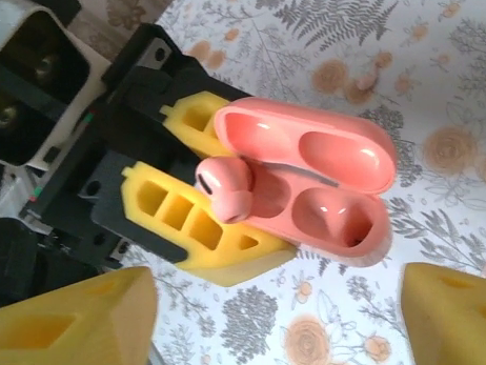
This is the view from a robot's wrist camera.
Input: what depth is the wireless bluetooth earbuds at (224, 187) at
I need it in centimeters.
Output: 12.6 centimeters
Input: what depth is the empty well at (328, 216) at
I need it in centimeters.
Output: 12.7 centimeters
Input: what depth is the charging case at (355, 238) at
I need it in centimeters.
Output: 12.4 centimeters
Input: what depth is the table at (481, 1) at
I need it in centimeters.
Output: 37.8 centimeters
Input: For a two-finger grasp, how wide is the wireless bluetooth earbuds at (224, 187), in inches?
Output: 0.6 inches
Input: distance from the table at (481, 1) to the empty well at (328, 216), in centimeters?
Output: 33.9 centimeters
